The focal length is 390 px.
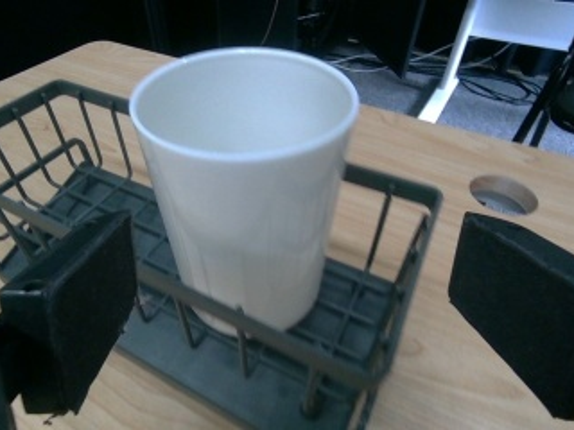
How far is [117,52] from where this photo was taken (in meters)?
0.513

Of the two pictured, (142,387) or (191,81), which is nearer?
(191,81)

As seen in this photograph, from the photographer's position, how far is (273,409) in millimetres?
180

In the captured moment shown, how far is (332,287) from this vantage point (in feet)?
0.660

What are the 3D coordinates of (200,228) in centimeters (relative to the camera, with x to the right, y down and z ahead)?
(-2.8, 0.4, 12.2)

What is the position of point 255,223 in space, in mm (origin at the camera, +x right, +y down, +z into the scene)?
(-10, 2, 117)

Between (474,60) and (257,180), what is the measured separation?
205.9 centimetres

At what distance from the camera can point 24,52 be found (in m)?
0.956

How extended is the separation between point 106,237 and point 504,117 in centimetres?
174.3

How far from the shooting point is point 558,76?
32.11 inches

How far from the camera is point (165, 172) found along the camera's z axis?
11.2 centimetres

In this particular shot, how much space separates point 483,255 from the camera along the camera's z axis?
86 millimetres

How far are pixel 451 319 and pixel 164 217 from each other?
0.185 meters

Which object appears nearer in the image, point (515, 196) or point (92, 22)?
point (515, 196)

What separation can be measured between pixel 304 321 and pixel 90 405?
0.119m

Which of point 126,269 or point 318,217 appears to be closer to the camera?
point 126,269

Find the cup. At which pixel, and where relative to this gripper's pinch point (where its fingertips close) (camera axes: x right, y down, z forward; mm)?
(248, 180), offset (-10, -16, -8)

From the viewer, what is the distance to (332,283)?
0.665ft
